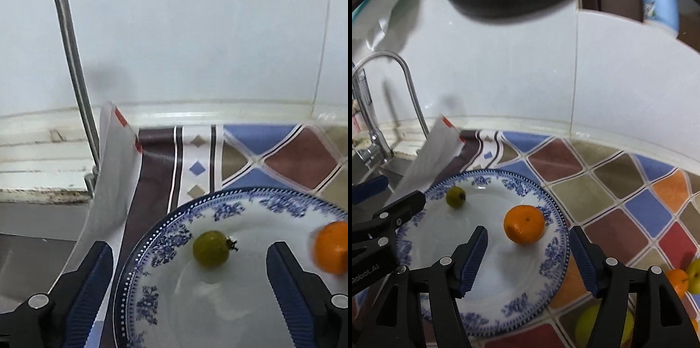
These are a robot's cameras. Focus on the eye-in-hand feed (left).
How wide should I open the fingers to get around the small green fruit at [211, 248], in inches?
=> About 1.2 inches
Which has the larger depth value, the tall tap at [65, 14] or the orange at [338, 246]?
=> The orange
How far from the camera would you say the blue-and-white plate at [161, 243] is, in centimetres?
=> About 21.8 centimetres
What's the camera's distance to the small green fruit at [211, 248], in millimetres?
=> About 202 millimetres
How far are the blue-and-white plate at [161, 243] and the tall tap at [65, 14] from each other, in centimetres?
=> About 18.5 centimetres
